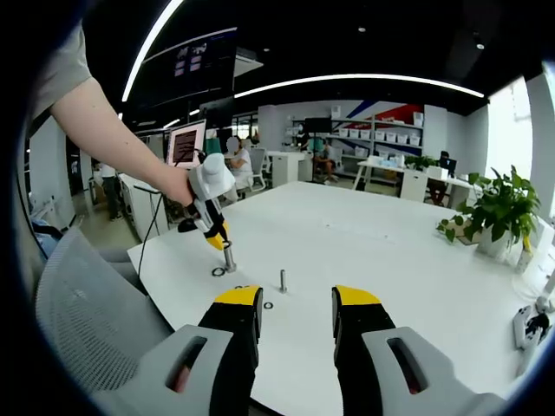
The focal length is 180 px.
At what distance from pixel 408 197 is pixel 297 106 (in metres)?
5.039

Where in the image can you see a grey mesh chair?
[87, 299]

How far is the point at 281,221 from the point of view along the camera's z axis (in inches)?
28.02

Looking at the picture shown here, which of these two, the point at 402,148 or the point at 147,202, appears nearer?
the point at 147,202

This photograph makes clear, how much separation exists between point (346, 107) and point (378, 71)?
6.764 ft

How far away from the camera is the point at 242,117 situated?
6317mm

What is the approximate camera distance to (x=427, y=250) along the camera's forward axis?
1.577ft

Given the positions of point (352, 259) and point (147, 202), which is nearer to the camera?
point (352, 259)

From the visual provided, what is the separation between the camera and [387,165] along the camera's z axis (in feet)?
9.382

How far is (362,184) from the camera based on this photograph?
3590 millimetres

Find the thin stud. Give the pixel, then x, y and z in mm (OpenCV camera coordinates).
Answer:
[282, 280], at (-19, 152, 357)

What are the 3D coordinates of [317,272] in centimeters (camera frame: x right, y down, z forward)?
(6.5, 16.3, 43.0)

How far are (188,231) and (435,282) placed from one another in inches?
32.07

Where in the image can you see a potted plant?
(486, 212)

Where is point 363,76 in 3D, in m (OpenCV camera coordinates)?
(1.714, -3.097, 3.290)

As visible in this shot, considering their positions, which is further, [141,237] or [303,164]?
[303,164]

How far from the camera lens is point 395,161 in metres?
2.902

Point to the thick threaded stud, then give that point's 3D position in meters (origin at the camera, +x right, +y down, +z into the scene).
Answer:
(229, 257), at (-0.150, 0.123, 0.414)

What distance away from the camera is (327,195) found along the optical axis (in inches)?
41.13

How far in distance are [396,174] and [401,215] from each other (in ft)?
13.760

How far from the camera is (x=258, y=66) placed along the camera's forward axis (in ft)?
8.979
